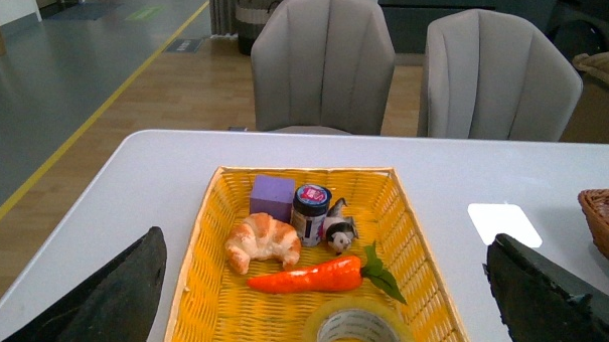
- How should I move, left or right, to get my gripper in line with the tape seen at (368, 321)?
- Right.
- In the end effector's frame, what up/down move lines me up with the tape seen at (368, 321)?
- 28cm down.
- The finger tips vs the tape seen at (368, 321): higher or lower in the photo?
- Higher.
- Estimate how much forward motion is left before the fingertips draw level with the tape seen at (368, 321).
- 20cm.
